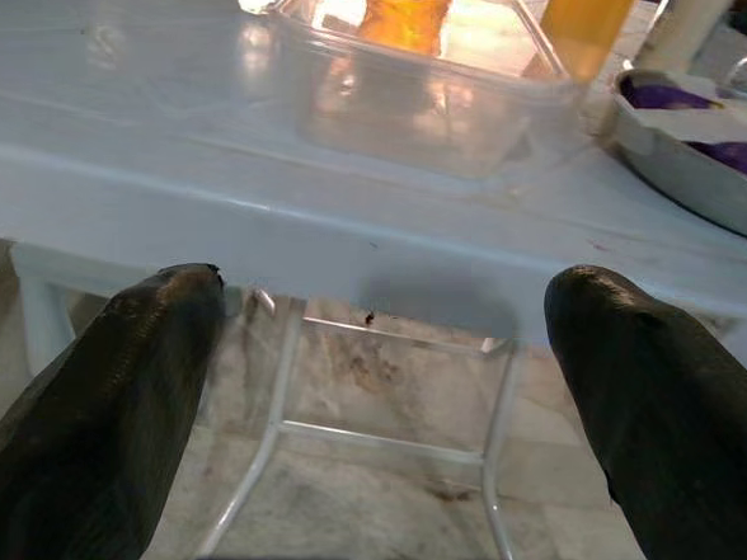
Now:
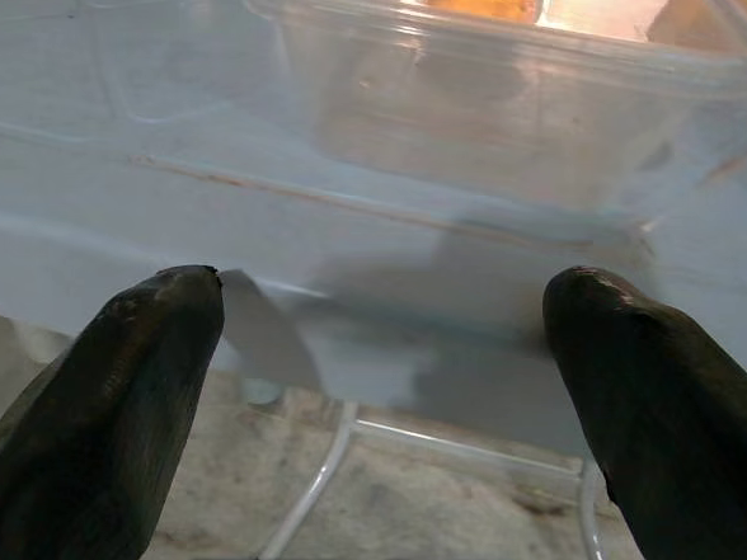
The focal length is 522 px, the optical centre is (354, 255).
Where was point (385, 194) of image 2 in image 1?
[362, 164]
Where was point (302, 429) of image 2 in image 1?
[227, 438]
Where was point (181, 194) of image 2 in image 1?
[228, 158]
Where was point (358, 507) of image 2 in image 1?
[284, 507]
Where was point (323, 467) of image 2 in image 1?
[250, 470]
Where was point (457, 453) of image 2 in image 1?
[375, 451]
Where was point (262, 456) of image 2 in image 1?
[187, 466]
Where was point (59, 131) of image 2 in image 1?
[121, 116]
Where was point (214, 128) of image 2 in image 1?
[235, 120]
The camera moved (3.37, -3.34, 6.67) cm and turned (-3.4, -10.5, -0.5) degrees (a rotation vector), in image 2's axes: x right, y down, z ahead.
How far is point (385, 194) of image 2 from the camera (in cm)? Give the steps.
In image 1: (362, 164)
Lens distortion: small
Corrected for the turn = (362, 164) rotated by (3.4, 10.5, 0.5) degrees = (461, 130)
Shift in x = 461 - 385 = 76 px
Pixels from centre = 461 - 354 = 107 px
Depth = (focal length * move right - pixels from centre * move ahead) / shift = (522 * 3.37 - 107 * 6.67) / 76 = (1759.14 - 713.69) / 76 = 1045.45 / 76 = 13.8 cm
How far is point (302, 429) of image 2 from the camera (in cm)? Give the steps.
In image 1: (227, 438)
Lens distortion: small
Corrected for the turn = (227, 438) rotated by (3.4, 10.5, 0.5) degrees = (325, 399)
Shift in y = 399 - 429 = -30 px
Pixels from centre = 399 - 255 = 144 px
Depth = (focal length * move down - pixels from centre * move ahead) / shift = (522 * (-3.34) - 144 * 6.67) / (-30) = (-1743.48 - 960.48) / (-30) = -2703.96 / (-30) = 90.1 cm
